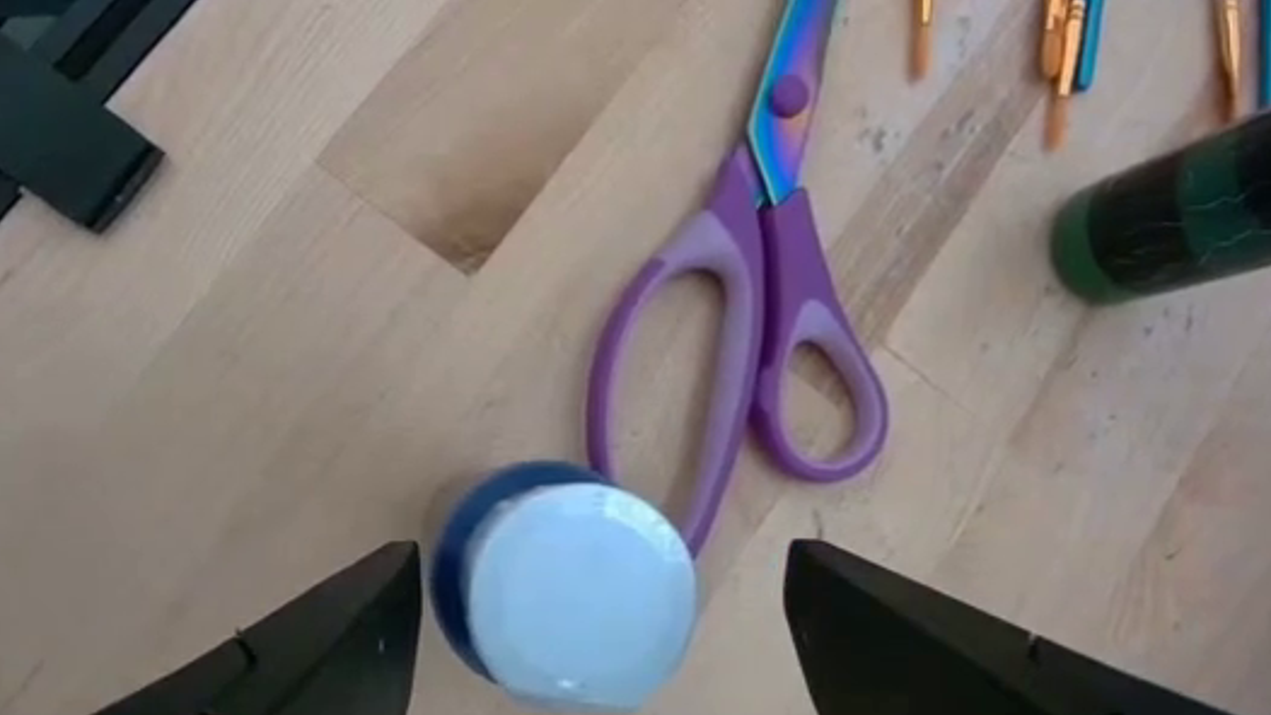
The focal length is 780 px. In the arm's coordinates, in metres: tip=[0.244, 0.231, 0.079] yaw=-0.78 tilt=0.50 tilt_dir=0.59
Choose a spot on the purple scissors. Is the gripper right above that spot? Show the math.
Purple scissors: pixel (752, 336)
Going straight down, the gripper lands at: (600, 572)
Offset right in the picture ≈ 0.053 m
Offset up in the picture ≈ 0.053 m
Picture right, in the arm's axes = (cos(yaw), sin(yaw)) = (cos(-0.78), sin(-0.78)) = (0.711, -0.703)
Picture up, in the arm's axes = (-sin(yaw), cos(yaw)) = (0.703, 0.711)
Move = offset right × picture right + offset up × picture up = 0.053 × (0.711, -0.703) + 0.053 × (0.703, 0.711) = (0.075, 0.000) m
New position = tip + move = (0.244, 0.231) + (0.075, 0.000) = (0.319, 0.231) m
Distance to move = √(0.075² + 0.000²) = 0.075 m
Lined up (within 0.02 m)? 0.075 ≥ 0.02, so no
